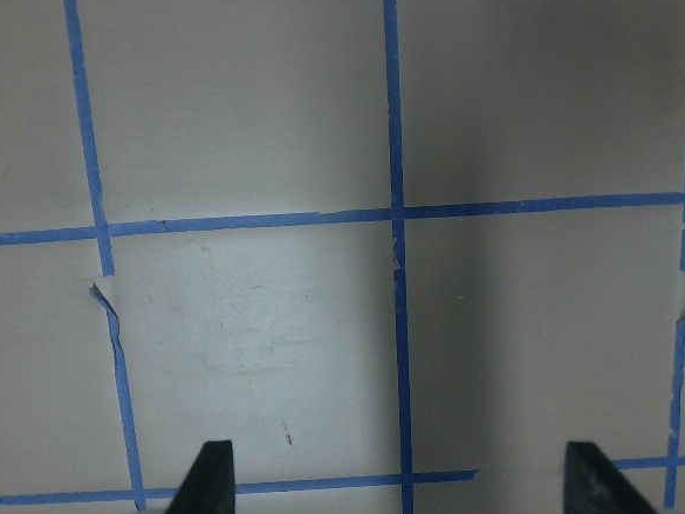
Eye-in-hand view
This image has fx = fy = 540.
How far does the surface at [413, 377] lie from the point of view of this shot?

Approximately 18.4 inches.

Kindly provide the distance between the surface at [0, 417] and the surface at [556, 146].

Approximately 20.5 inches.

Checking: how far is the surface at [645, 374] from the surface at [259, 101]?

Approximately 15.8 inches.

How far does the surface at [645, 374] lie from the point of view of this shot?

Approximately 18.4 inches.

What's nearer the camera in this picture, the surface at [259, 101] or the surface at [257, 507]?

The surface at [259, 101].

What distance is the surface at [556, 146] from the camera at?

Approximately 17.0 inches.

Need depth of the surface at [0, 417] from the camera.

Approximately 18.6 inches.

Would you say the surface at [588, 157] sits under 10 inches away from the camera? Return a boolean.

False

